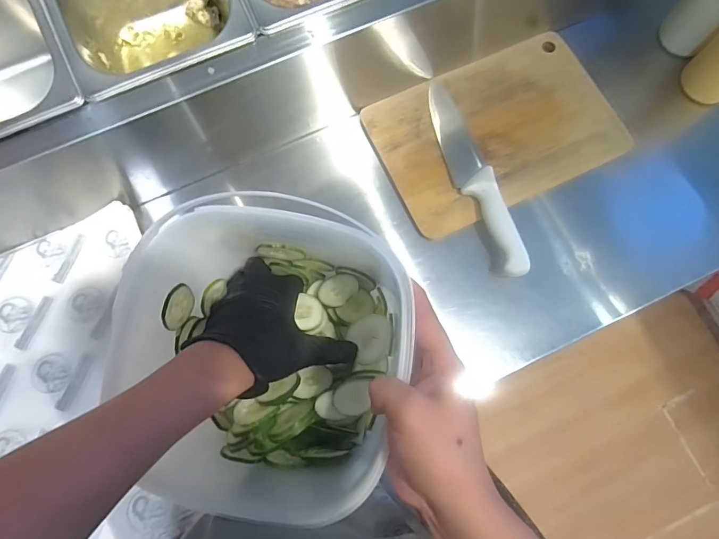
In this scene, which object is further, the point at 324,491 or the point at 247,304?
the point at 247,304

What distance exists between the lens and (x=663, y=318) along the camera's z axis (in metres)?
1.314

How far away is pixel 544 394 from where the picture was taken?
4.119 feet

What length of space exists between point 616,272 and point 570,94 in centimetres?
99.1

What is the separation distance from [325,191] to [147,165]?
22.2 cm

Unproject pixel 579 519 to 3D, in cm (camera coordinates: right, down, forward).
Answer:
(62.7, 71.0, 119.9)

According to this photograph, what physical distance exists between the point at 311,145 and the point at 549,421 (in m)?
1.124

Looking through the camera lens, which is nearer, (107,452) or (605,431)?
(107,452)

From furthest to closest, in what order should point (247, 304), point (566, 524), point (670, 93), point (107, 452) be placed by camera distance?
point (566, 524)
point (670, 93)
point (247, 304)
point (107, 452)

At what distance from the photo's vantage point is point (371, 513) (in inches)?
11.62

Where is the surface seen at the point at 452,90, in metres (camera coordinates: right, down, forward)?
(0.122, -0.233, 0.550)

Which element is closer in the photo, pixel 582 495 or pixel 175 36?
pixel 175 36

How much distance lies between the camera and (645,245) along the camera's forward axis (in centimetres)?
121.4

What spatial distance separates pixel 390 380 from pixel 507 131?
398 mm

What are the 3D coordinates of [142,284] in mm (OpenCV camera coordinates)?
(-174, 12, 339)

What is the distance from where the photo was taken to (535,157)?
0.529 m

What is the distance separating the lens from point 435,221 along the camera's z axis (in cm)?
51.4

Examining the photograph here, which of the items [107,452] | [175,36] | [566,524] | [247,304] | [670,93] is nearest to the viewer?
[107,452]

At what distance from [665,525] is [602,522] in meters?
0.180

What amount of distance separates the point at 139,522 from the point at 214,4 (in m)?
0.586

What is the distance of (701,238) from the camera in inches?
40.54

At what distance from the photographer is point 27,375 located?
1.539 feet

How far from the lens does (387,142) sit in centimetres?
53.8
